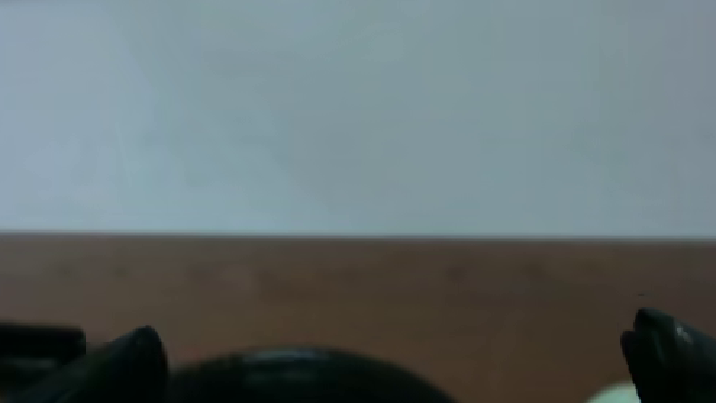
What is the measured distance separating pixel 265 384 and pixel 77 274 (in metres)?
0.365

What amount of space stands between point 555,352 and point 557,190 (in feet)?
0.827

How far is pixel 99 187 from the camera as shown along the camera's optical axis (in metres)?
0.715

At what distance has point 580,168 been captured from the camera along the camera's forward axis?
0.598 m

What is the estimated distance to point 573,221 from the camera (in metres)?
0.626

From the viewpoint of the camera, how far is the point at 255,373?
41.8 cm

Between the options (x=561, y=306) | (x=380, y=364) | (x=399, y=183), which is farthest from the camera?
(x=399, y=183)

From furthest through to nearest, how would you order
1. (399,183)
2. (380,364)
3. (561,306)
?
(399,183) → (561,306) → (380,364)

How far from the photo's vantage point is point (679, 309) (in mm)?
476

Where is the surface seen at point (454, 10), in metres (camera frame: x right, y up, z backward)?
(0.116, 0.229, -0.549)

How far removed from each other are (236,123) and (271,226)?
6.09 inches

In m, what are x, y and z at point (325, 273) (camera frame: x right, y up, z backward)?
(-0.039, -0.089, -0.595)

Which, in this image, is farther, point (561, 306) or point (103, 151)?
point (103, 151)

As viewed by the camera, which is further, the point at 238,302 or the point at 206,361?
the point at 238,302

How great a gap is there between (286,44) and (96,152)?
0.330m

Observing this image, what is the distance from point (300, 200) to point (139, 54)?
0.944 feet

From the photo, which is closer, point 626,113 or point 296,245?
point 626,113

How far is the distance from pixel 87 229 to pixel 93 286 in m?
0.181

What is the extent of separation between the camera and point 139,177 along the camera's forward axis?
696 millimetres

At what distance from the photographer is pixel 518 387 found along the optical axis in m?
0.399

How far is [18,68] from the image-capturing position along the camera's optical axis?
26.45 inches

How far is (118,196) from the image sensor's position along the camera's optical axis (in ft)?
2.343

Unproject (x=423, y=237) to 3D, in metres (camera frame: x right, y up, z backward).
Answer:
(0.094, -0.050, -0.663)
